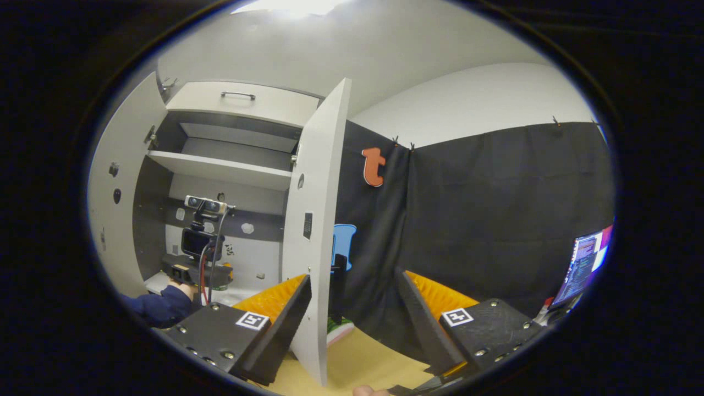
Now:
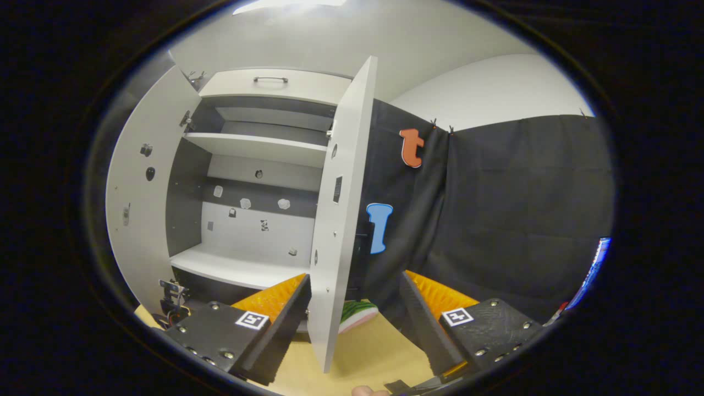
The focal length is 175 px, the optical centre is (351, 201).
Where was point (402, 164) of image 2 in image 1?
[364, 183]
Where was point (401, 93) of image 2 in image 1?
[363, 109]
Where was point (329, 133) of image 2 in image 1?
[294, 158]
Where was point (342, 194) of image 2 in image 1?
[316, 235]
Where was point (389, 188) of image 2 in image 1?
[352, 208]
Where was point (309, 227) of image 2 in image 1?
[276, 252]
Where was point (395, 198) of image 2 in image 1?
[358, 218]
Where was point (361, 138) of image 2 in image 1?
[333, 178]
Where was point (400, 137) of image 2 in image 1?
[362, 157]
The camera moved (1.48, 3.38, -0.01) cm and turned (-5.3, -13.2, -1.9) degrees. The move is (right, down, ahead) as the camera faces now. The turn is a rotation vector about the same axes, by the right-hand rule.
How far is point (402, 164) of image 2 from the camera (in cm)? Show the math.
Same point in image 1: (364, 183)
Lens distortion: too large to triangulate
Depth ≈ 87.2 cm
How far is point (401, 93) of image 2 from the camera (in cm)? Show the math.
Same point in image 1: (363, 109)
Lens distortion: too large to triangulate
Depth ≈ 169.1 cm
